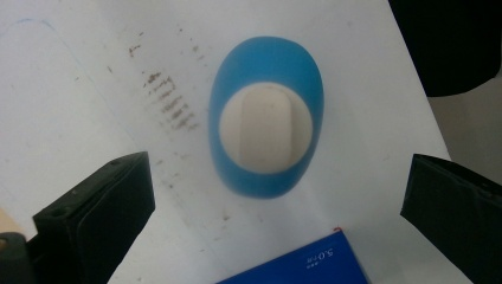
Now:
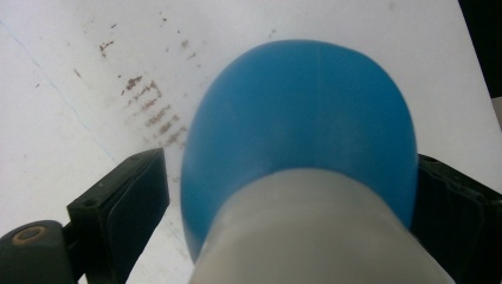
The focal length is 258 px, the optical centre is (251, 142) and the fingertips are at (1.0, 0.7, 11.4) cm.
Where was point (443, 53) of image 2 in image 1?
[388, 59]
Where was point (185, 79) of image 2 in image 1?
[194, 75]
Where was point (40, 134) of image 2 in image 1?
[75, 118]
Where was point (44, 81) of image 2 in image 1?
[82, 75]
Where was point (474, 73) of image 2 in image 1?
[412, 75]
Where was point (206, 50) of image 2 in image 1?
[211, 53]
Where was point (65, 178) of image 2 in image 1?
[92, 155]
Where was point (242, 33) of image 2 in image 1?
[238, 40]
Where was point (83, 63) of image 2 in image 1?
[115, 61]
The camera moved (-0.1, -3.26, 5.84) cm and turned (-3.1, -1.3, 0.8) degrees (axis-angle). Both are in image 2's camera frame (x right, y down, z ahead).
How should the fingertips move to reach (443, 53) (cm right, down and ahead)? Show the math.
Match in image 1: (388, 59)
Lens distortion: small
Without the rotation = (388, 59) rotated by (3.1, 1.3, -0.8) degrees = (397, 40)
Parallax in x = 397 - 443 = -46 px
Pixels from centre = 397 - 251 = 146 px
Depth = (focal length · move right - pixels from centre · move ahead) / parallax = (258 · (-0.1) - 146 · 5.84) / (-46) = (-25.8 - 852.64) / (-46) = -878.44 / (-46) = 19.1 cm
Right of the camera ≈ 14.4 cm
Down from the camera ≈ -6.6 cm
From the fingertips = (right, down, depth) - fingertips = (14.4, -6.6, 19.1) - (1.0, 0.7, 11.4) = (13.4, -7.3, 7.7) cm
If I closed now, would that point be between the fingertips? no
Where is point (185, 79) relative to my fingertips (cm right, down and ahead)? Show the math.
Match in image 1: (194, 75)
Lens distortion: small
Without the rotation = (194, 75) rotated by (3.1, 1.3, -0.8) degrees = (198, 61)
Parallax in y = 61 - 79 = -18 px
Pixels from centre = 61 - 142 = -81 px
Depth = (focal length · move down - pixels from centre · move ahead) / parallax = (258 · (-3.26) - (-81) · 5.84) / (-18) = (-841.08 - (-473.04)) / (-18) = -368.04 / (-18) = 20.4 cm
Right of the camera = (x - centre x) · depth / focal length = (185 - 251) · 20.4 / 258 = -5.2 cm
Down from the camera = (y - centre y) · depth / focal length = (79 - 142) · 20.4 / 258 = -5.0 cm
From the fingertips = (right, down, depth) - fingertips = (-5.2, -5.0, 20.4) - (1.0, 0.7, 11.4) = (-6.2, -5.7, 9.0) cm
If I closed now, would that point be between the fingertips? no
